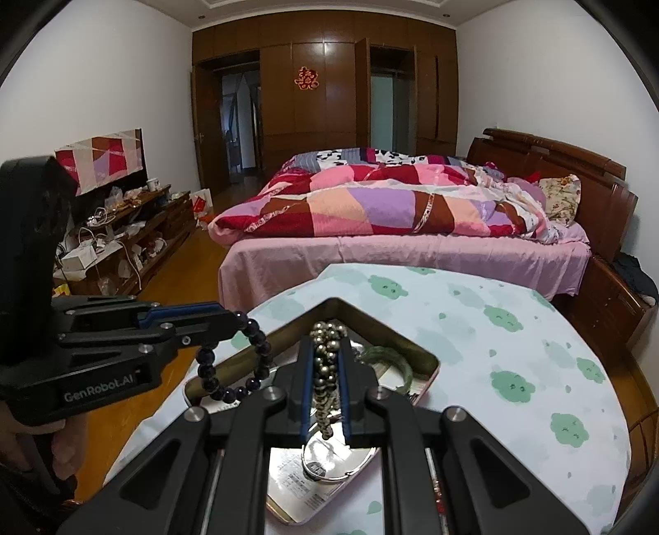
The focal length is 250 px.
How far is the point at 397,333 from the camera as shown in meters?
0.24

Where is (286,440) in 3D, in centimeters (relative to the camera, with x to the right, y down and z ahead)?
(-1.0, 4.8, 6.5)

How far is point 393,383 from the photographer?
238mm

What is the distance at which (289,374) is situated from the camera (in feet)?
0.30

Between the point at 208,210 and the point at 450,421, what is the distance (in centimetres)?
308.4

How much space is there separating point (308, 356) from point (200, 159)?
11.350ft

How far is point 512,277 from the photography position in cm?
86.3

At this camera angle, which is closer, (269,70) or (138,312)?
(138,312)

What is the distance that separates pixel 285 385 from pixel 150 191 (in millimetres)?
2083

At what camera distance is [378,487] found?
151 mm

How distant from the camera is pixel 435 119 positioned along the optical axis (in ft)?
8.39

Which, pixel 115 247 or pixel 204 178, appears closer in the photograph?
pixel 115 247

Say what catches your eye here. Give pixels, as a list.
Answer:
- metallic bead chain (325, 371)
- silver ring (325, 461)

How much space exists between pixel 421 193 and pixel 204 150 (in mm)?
3047

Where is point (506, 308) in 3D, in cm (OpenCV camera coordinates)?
(28.6, 4.2, 31.3)

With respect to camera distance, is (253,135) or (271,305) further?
(253,135)

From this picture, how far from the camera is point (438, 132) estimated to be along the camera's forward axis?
2659mm

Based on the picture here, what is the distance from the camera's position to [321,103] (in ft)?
8.38
